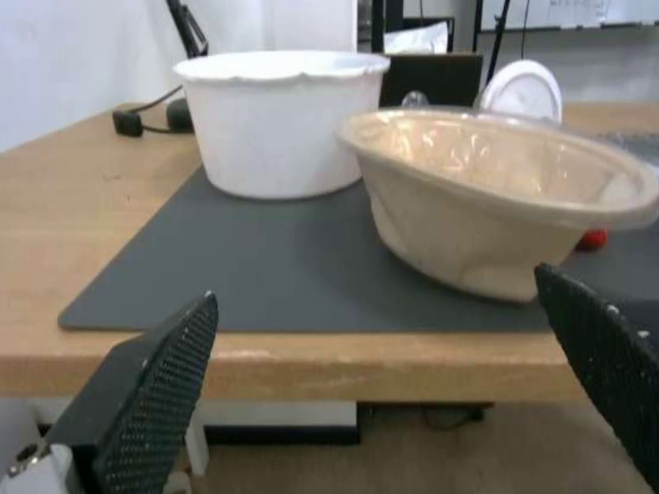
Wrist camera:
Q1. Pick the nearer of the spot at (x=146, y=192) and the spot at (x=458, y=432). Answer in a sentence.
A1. The spot at (x=146, y=192) is closer to the camera.

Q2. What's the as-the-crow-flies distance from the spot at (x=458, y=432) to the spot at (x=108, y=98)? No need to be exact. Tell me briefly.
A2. Around 1139 mm.

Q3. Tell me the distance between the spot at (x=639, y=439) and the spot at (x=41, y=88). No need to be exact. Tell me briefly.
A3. About 1065 mm apart.

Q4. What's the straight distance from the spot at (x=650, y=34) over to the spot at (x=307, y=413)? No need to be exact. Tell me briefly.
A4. About 2806 mm.

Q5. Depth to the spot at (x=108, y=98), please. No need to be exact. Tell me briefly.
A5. About 842 mm from the camera.

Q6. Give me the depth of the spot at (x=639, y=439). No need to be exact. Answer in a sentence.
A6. That's 78 mm.

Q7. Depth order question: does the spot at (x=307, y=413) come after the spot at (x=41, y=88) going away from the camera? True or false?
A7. True.

